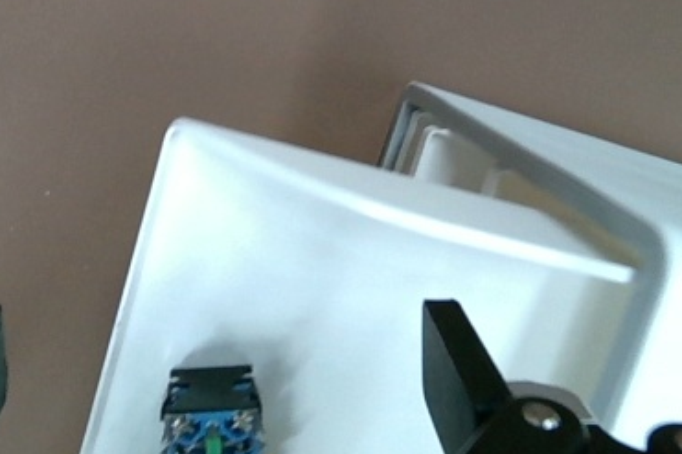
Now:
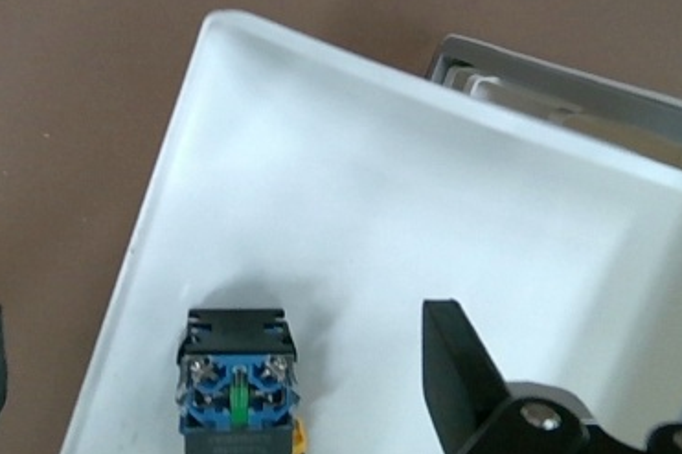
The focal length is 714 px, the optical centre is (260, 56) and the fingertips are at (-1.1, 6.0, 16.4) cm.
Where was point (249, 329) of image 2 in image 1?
[220, 388]
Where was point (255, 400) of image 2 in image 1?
[227, 448]
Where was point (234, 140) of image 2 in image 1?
[201, 226]
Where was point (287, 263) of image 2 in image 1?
[253, 326]
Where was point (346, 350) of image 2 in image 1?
[309, 395]
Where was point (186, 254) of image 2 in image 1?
[167, 322]
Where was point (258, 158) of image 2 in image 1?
[223, 241]
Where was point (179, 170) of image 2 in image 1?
[154, 254]
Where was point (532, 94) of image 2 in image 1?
[477, 149]
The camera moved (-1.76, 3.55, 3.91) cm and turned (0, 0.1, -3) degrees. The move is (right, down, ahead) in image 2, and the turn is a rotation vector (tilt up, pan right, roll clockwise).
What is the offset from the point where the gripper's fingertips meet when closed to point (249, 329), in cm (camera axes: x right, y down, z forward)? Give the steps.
Same point in image 1: (220, 388)
Lens distortion: small
Corrected for the turn = (220, 388) rotated by (0, -0.1, 3) degrees = (201, 385)
Parallax in y = 385 − 329 = 56 px
Pixels from centre = 385 − 56 = 329 px
Depth = (focal length × move down − pixels from centre × move ahead) / parallax = (714 × 3.55 − 329 × 3.91) / 56 = (2534.7 − 1286.39) / 56 = 1248.31 / 56 = 22.3 cm
Right of the camera = (x − centre x) × depth / focal length = (249 − 260) × 22.3 / 714 = -0.3 cm
Down from the camera = (y − centre y) × depth / focal length = (329 − 56) × 22.3 / 714 = 8.5 cm
From the fingertips = (right, down, depth) − fingertips = (-0.3, 8.5, 22.3) − (-1.1, 6.0, 16.4) = (0.8, 2.5, 5.9) cm
Between the fingers? no
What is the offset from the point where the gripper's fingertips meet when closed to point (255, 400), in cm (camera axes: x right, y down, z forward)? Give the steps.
Same point in image 1: (227, 448)
Lens distortion: small
Corrected for the turn = (227, 448) rotated by (0, -0.1, 3) degrees = (205, 446)
Parallax in x = 205 − 255 = -50 px
Pixels from centre = 205 − 260 = -55 px
Depth = (focal length × move right − pixels from centre × move ahead) / parallax = (714 × (-1.76) − (-55) × 3.91) / (-50) = (-1256.64 − (-215.05)) / (-50) = -1041.59 / (-50) = 20.8 cm
Right of the camera = (x − centre x) × depth / focal length = (255 − 260) × 20.8 / 714 = -0.1 cm
Down from the camera = (y − centre y) × depth / focal length = (400 − 56) × 20.8 / 714 = 10.0 cm
From the fingertips = (right, down, depth) − fingertips = (-0.1, 10.0, 20.8) − (-1.1, 6.0, 16.4) = (1.0, 4.0, 4.4) cm
Between the fingers? no
